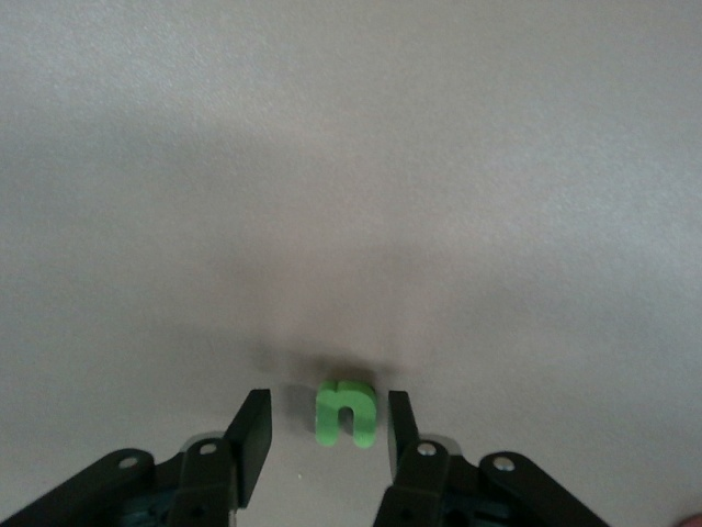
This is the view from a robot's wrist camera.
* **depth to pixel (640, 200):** 15.0 cm
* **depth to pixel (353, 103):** 14.7 cm
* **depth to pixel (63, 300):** 16.3 cm
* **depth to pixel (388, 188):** 15.2 cm
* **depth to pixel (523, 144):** 14.8 cm
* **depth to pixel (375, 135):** 14.8 cm
